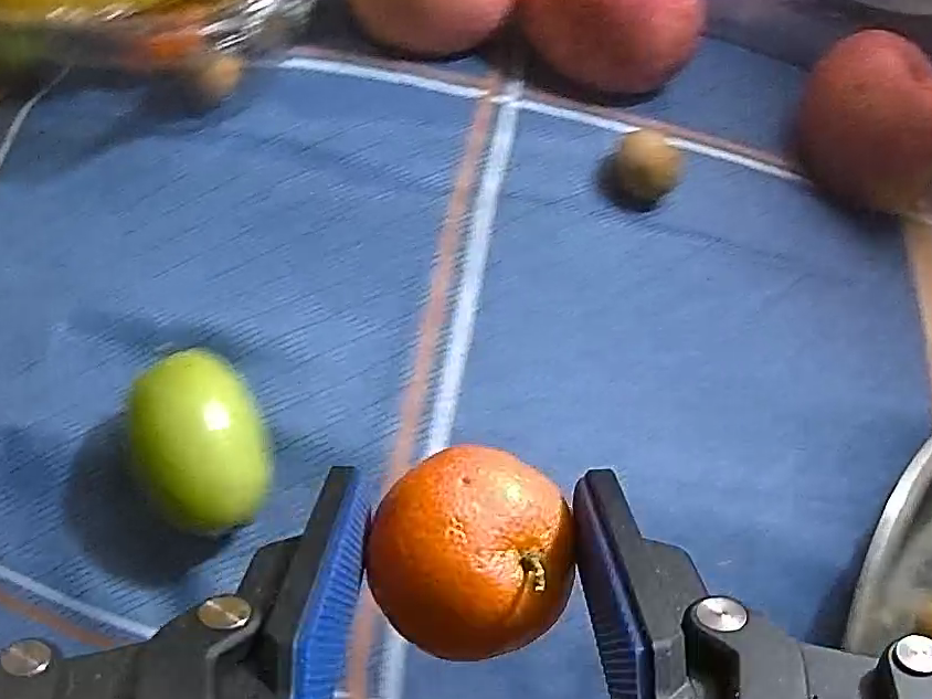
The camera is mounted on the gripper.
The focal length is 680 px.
Counting pixel columns from the left edge, does the blue plaid cloth at (x=674, y=304) come before the middle column? -> no
Would the small brown fruit at (x=646, y=167) need a longer hook than the green fruit at (x=197, y=457) to pull it in to the camera? -> yes
If depth is the z coordinate along the optical axis, pointing away from the lens, is the depth of the green fruit at (x=197, y=457) lower than that of the small brown fruit at (x=646, y=167)? -> yes
If a scanner read this picture from top to bottom, which of the small brown fruit at (x=646, y=167) or the green fruit at (x=197, y=457) would get scanned first? -> the small brown fruit
In a top-to-bottom list of what's in the photo, would the small brown fruit at (x=646, y=167) be placed ahead of the green fruit at (x=197, y=457)? -> yes
Where would the green fruit at (x=197, y=457) land, top or bottom, once the image is given a quarter-turn counterclockwise? -> bottom
